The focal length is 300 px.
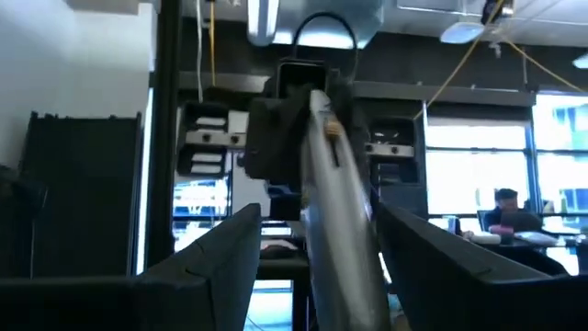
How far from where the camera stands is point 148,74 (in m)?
2.98

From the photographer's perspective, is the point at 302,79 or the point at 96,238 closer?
the point at 302,79

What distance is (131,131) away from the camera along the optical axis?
2630mm

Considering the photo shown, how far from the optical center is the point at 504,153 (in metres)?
3.44

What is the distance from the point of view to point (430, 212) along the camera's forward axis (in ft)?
10.85

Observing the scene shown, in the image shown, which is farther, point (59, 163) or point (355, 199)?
point (59, 163)

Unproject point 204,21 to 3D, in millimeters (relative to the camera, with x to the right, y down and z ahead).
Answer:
(-1009, -1617, 3306)

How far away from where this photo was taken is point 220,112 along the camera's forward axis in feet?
0.76

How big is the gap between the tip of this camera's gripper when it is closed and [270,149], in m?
0.10

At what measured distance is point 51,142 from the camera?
2.54m

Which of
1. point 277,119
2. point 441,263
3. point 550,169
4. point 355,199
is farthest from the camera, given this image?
point 550,169

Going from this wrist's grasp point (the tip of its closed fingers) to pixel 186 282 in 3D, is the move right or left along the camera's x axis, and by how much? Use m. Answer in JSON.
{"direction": "left", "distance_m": 0.030}

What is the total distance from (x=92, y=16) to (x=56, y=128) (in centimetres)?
129.5

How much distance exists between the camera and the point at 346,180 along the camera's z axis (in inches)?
4.25

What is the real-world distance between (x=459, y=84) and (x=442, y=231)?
4023 mm

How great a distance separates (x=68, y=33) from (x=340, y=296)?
3941 mm

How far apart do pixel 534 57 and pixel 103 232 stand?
495.8cm

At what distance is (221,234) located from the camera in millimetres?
78

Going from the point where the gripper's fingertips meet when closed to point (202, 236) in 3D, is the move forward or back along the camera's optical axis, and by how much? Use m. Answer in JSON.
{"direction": "back", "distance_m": 0.032}

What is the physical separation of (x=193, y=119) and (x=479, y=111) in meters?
4.02

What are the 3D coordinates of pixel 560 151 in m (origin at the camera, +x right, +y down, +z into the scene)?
(3.076, -0.177, 3.407)

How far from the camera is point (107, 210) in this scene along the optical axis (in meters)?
2.42

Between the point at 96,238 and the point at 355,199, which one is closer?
the point at 355,199

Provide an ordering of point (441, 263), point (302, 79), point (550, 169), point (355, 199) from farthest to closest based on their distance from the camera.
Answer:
point (550, 169)
point (302, 79)
point (355, 199)
point (441, 263)

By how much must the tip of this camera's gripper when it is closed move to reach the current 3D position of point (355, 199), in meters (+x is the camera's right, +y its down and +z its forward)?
(0.010, -0.007, -0.006)

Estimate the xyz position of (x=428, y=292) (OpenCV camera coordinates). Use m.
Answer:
(0.033, 0.031, 0.074)

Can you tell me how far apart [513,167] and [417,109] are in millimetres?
1298
